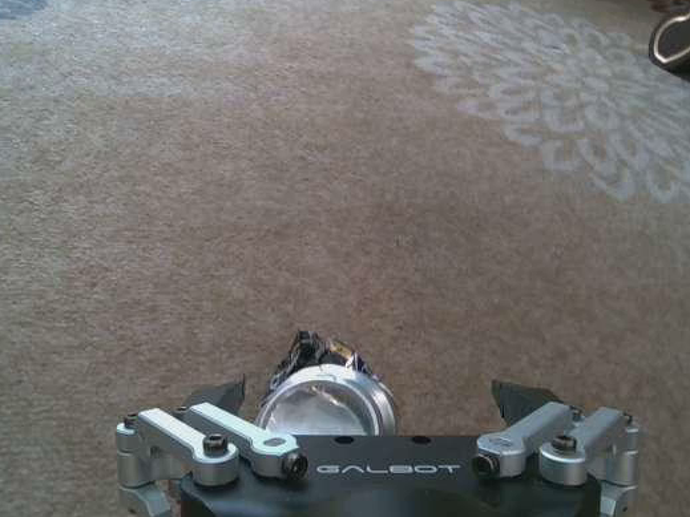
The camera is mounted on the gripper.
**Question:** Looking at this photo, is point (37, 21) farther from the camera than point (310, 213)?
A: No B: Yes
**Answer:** B: Yes

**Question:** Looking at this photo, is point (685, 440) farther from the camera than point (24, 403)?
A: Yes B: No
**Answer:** A: Yes

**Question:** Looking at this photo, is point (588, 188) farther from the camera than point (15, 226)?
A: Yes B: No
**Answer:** A: Yes

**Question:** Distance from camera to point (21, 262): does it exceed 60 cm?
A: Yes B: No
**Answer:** B: No

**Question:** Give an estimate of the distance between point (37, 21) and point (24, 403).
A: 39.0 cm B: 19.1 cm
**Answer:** A: 39.0 cm

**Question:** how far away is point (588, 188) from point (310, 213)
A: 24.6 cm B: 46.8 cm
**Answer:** A: 24.6 cm

